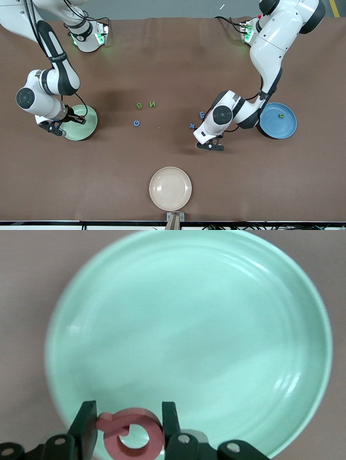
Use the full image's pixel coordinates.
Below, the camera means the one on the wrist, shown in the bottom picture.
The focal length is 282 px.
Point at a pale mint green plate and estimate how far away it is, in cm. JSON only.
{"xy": [203, 320], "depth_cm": 21.2}
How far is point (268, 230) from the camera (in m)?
0.198
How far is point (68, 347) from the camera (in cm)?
20.6
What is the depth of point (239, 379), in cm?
22.2
